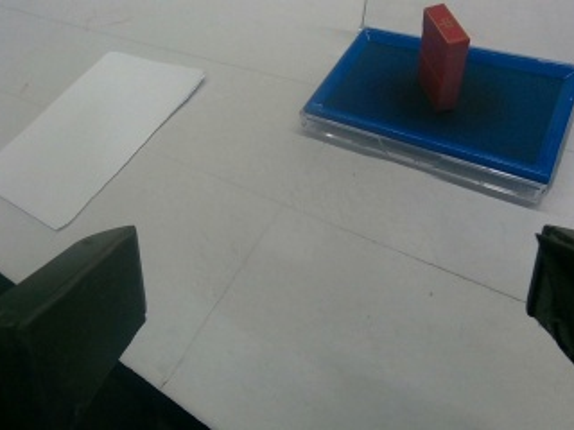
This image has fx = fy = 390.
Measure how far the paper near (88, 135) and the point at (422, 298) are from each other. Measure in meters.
0.245
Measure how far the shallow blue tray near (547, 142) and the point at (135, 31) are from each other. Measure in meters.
0.331
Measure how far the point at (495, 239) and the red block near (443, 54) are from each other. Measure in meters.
0.092
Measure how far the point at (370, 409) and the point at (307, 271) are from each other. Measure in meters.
0.067
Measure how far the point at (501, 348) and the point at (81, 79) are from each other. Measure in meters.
0.342
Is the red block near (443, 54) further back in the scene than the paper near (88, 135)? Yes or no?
no
